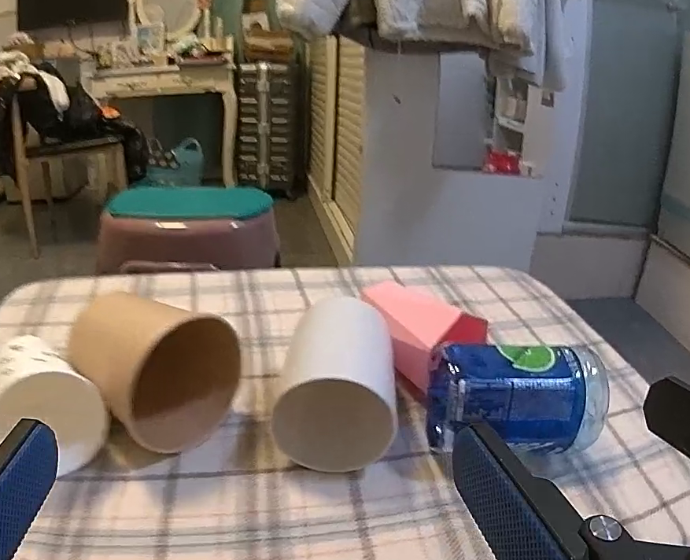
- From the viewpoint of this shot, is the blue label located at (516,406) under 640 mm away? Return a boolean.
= True
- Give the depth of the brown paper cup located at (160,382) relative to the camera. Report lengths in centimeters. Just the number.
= 31.0
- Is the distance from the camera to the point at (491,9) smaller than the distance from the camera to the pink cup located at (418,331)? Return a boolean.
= False
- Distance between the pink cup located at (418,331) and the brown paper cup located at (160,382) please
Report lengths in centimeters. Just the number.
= 17.9
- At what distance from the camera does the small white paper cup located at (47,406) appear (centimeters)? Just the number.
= 22.3
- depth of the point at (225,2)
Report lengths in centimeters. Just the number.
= 231.8
